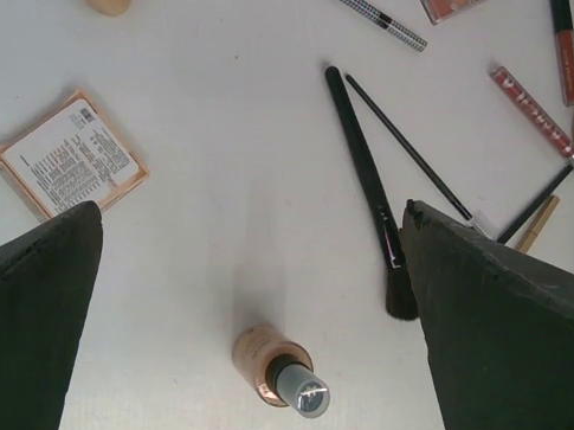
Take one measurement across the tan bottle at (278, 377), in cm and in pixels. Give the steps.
Physical size ≈ 3.5 cm
Edges: (259, 393), (307, 353)
Size in the image = sqrt((307 - 259)^2 + (393 - 353)^2) = 62 px
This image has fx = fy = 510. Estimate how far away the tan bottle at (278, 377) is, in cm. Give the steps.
Distance from the camera = focal length * physical size / size in the image = 510 * 3.5 / 62 = 28.8 cm
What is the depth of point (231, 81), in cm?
35.7
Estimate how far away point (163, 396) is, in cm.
31.8
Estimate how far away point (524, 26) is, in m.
0.44
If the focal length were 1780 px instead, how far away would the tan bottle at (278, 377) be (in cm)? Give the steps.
Distance from the camera = focal length * physical size / size in the image = 1780 * 3.5 / 62 = 100.5 cm
